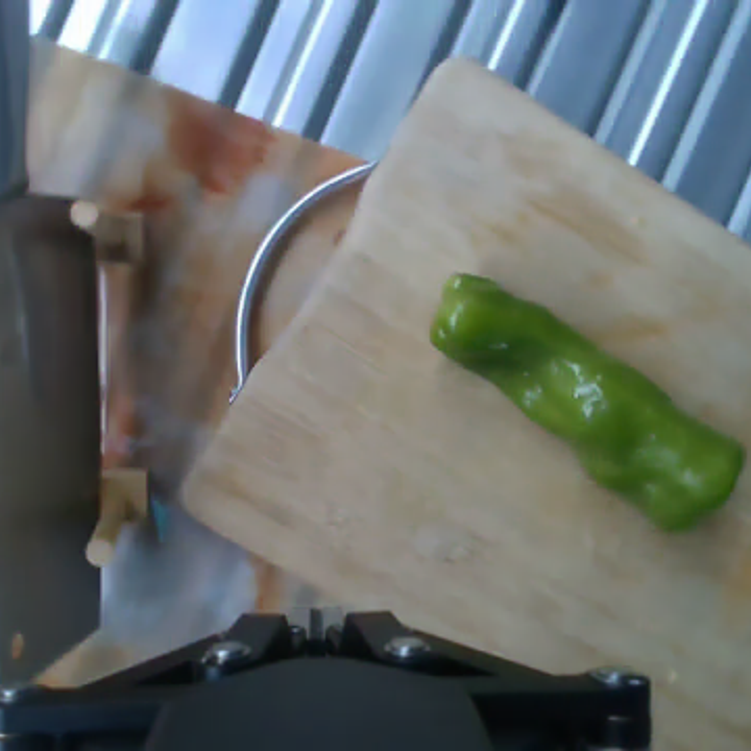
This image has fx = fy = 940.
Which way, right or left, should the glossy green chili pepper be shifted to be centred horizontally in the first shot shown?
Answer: left
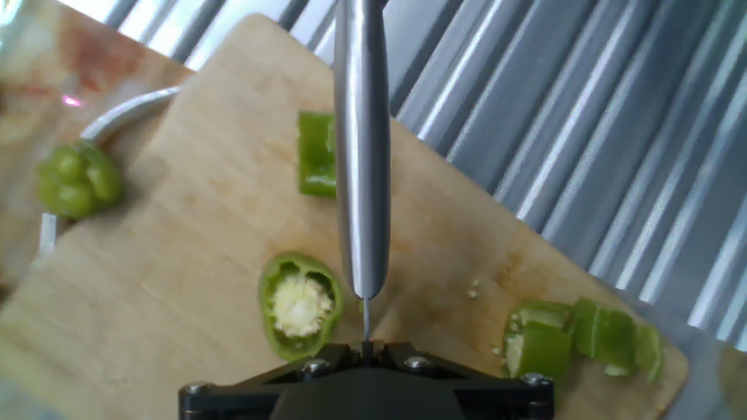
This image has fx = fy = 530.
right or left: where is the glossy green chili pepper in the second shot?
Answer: left
